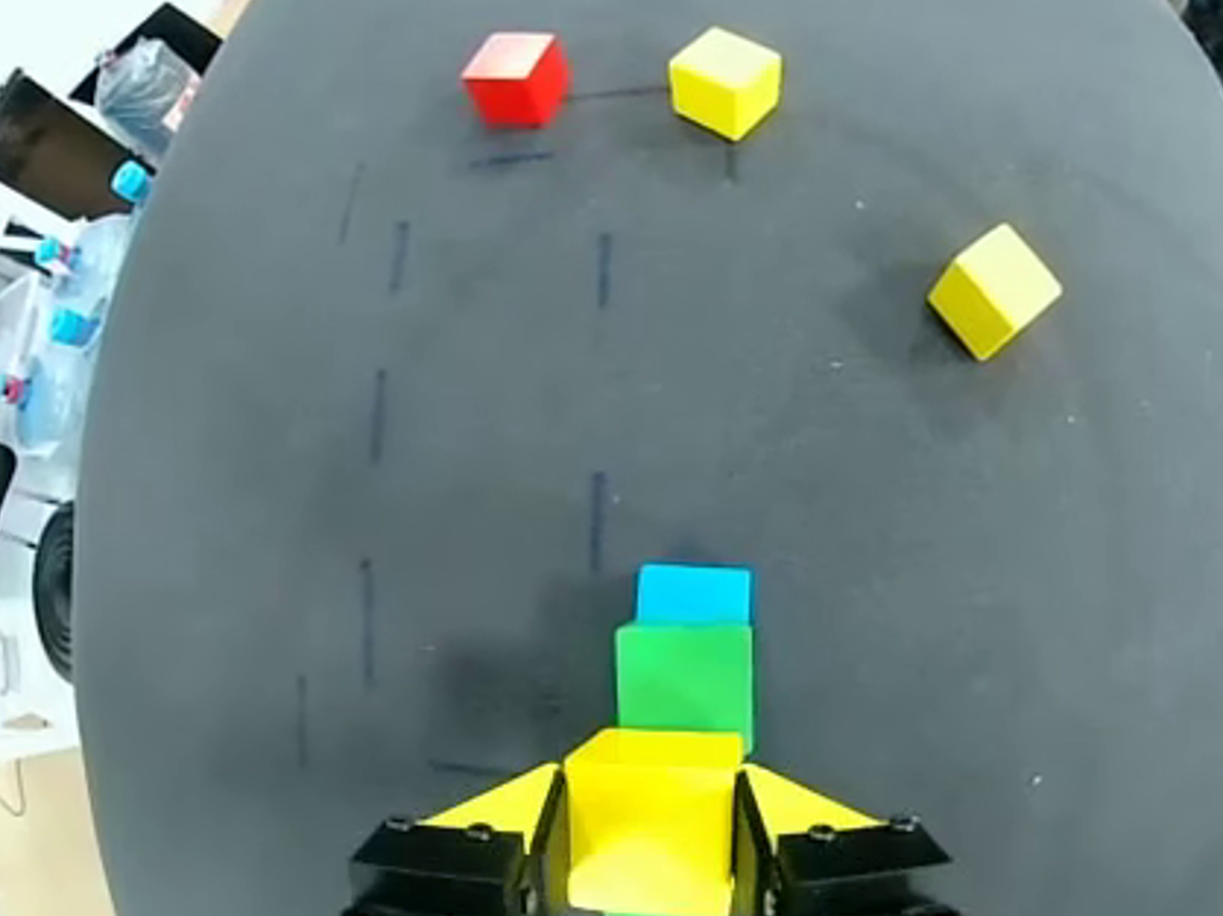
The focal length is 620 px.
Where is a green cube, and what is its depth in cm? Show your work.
Position in the image: (683, 674)
Endpoints: (618, 689), (753, 689)
Span in pixels = 753 - 618 = 135 px
Real span ≈ 3.0 cm
Distance from the camera = focal length · real span / span in pixels = 620 · 3.0 / 135 = 13.8 cm
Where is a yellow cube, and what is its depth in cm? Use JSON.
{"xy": [727, 80], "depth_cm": 17.1}
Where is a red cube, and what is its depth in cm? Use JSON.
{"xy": [519, 71], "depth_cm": 18.0}
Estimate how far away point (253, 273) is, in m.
0.220
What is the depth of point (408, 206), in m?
0.213
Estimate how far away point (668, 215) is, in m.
0.201
